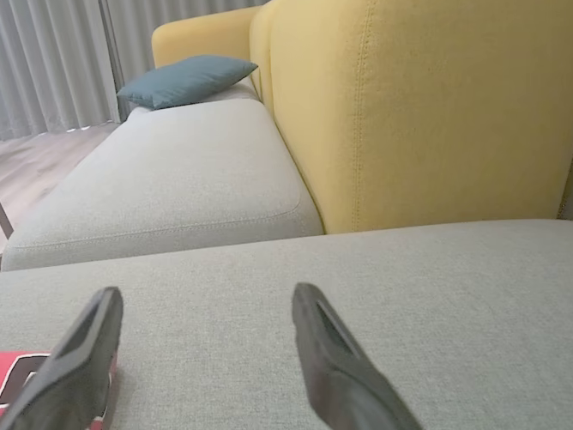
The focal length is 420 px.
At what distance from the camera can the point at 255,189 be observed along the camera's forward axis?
74.1 centimetres

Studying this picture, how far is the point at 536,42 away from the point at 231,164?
50.5 centimetres

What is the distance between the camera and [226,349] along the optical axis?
1.032 feet

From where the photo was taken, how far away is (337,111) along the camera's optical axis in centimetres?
62.4

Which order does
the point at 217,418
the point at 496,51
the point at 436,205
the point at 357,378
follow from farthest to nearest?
the point at 436,205
the point at 496,51
the point at 217,418
the point at 357,378

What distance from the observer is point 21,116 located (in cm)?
356.1

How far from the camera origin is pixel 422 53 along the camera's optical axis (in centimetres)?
55.2

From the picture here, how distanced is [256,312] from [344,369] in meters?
0.282

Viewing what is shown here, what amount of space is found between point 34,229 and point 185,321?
0.481 m

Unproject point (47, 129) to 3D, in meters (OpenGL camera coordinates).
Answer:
(-2.169, 0.808, -3.634)

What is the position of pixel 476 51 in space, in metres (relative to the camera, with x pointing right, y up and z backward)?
(0.213, 0.184, -0.554)

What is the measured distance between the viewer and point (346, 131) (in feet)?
2.010

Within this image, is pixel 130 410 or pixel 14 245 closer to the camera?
pixel 130 410

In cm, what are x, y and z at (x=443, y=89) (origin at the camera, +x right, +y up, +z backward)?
(18.2, 14.7, -56.6)

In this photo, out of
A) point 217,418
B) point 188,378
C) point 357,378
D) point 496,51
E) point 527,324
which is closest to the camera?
point 357,378

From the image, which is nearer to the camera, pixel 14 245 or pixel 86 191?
pixel 14 245

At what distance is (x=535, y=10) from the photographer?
547 millimetres

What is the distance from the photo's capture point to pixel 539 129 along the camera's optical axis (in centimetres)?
60.2

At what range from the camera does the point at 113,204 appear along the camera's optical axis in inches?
27.96

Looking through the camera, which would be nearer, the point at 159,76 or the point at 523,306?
the point at 523,306

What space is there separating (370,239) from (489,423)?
0.262 m

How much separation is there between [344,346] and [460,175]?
56.6cm

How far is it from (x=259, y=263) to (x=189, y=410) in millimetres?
205
